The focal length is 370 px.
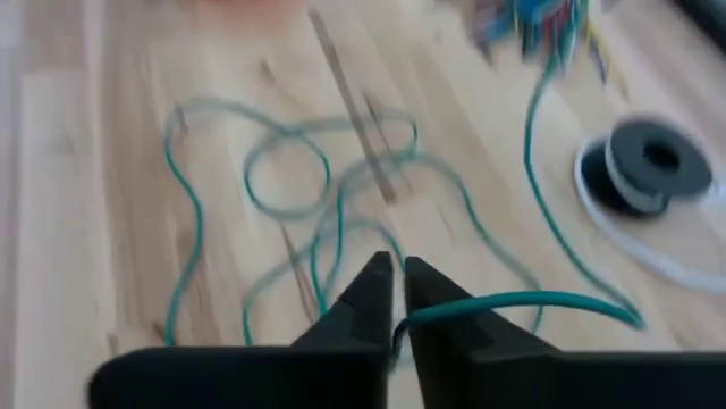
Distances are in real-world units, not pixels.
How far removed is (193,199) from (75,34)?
18.5 cm

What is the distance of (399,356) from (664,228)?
21.3 cm

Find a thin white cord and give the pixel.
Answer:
[618,236]

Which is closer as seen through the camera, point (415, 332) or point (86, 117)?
point (415, 332)

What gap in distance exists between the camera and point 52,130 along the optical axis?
0.253 metres

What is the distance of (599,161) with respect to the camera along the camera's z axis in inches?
10.60

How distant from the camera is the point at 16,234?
0.724ft

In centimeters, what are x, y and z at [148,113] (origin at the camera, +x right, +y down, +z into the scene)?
(-15.8, -6.8, 26.5)

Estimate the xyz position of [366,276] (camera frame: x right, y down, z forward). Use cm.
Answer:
(0.0, 1.7, 8.7)

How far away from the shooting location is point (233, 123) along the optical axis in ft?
0.878

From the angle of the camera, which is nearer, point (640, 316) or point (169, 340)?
point (169, 340)

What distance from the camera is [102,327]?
0.665ft

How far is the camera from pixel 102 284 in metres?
0.213

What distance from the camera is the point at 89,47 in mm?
286

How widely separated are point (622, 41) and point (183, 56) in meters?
0.391

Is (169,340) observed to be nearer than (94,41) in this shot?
Yes

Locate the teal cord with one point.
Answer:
(425, 314)

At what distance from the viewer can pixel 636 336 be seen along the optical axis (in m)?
0.226

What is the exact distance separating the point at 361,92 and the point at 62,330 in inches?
9.62
